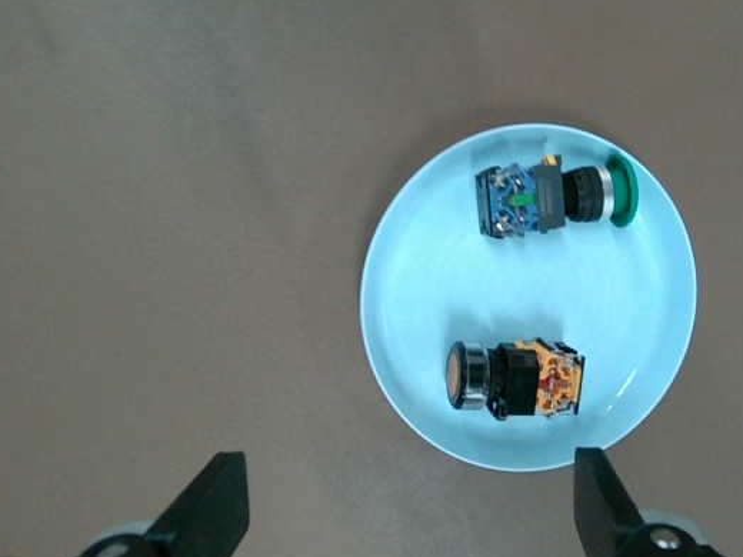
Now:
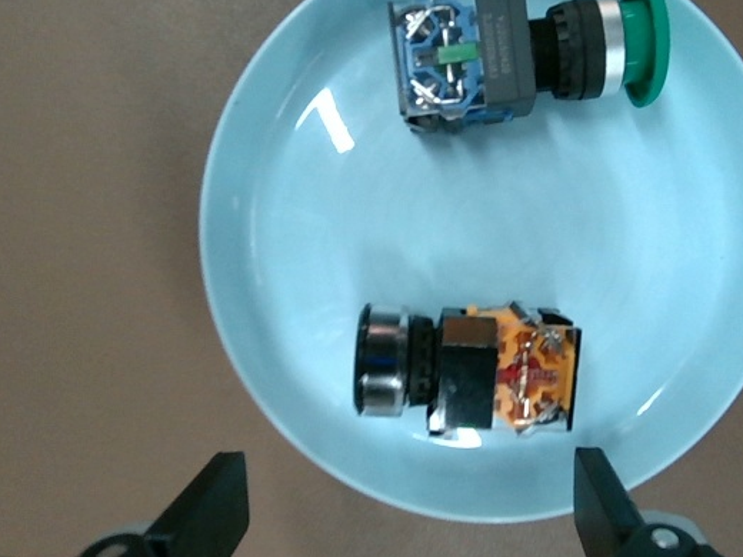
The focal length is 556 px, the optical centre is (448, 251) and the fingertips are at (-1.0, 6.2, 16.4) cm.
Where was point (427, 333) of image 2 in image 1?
[497, 359]
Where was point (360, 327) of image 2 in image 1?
[459, 356]
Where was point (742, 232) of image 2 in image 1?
[669, 296]
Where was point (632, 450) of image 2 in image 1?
[607, 427]
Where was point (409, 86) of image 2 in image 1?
[494, 217]
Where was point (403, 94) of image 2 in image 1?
[490, 221]
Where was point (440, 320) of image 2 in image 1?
[502, 351]
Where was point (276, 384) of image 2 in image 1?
[395, 387]
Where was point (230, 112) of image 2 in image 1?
[380, 230]
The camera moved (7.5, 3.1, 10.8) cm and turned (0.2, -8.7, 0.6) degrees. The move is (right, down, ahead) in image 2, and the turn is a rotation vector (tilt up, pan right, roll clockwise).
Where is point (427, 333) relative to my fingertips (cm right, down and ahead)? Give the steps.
Same point in image 1: (497, 359)
Lens distortion: small
Corrected for the turn = (497, 359) rotated by (-0.2, 8.7, -0.6) degrees = (585, 363)
Shift in x = 585 - 427 = 158 px
Pixels from centre = 585 - 448 = 137 px
Depth = (focal length · move right - pixels from centre · move ahead) / shift = (556 · 7.5 - 137 · 10.8) / 158 = (4170 - 1479.6) / 158 = 2690.4 / 158 = 17.0 cm
Right of the camera = (x - centre x) · depth / focal length = (427 - 448) · 17.0 / 556 = -0.6 cm
Down from the camera = (y - centre y) · depth / focal length = (333 - 251) · 17.0 / 556 = 2.5 cm
From the fingertips = (right, down, depth) - fingertips = (-0.6, 2.5, 17.0) - (-1.0, 6.2, 16.4) = (0.4, -3.7, 0.6) cm
Between the fingers? no
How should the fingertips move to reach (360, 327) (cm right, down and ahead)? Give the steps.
Same point in image 1: (459, 356)
Lens distortion: small
Corrected for the turn = (459, 356) rotated by (-0.2, 8.7, -0.6) degrees = (546, 359)
Shift in x = 546 - 360 = 186 px
Pixels from centre = 546 - 448 = 98 px
Depth = (focal length · move right - pixels from centre · move ahead) / shift = (556 · 7.5 - 98 · 10.8) / 186 = (4170 - 1058.4) / 186 = 3111.6 / 186 = 16.7 cm
Right of the camera = (x - centre x) · depth / focal length = (360 - 448) · 16.7 / 556 = -2.6 cm
Down from the camera = (y - centre y) · depth / focal length = (327 - 251) · 16.7 / 556 = 2.3 cm
From the fingertips = (right, down, depth) - fingertips = (-2.6, 2.3, 16.7) - (-1.0, 6.2, 16.4) = (-1.6, -3.9, 0.3) cm
Between the fingers? no
